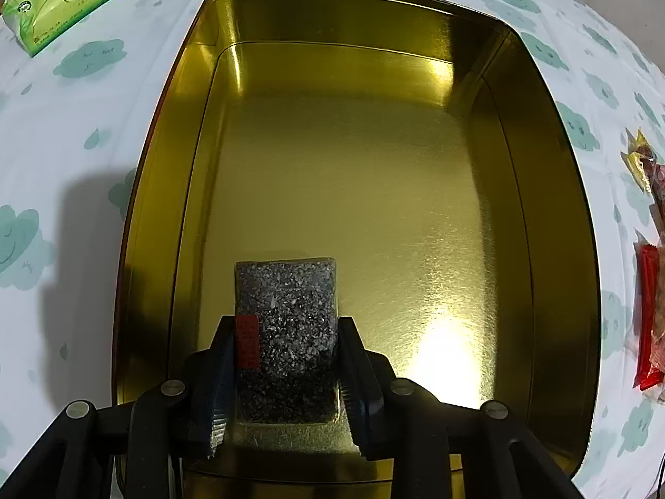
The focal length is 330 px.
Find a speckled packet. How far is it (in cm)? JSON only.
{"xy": [286, 307], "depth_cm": 10.7}
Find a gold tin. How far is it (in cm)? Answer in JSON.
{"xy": [194, 138], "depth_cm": 14.6}
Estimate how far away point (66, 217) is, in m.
0.149
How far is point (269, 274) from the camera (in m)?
0.111
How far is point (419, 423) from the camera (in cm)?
6.1
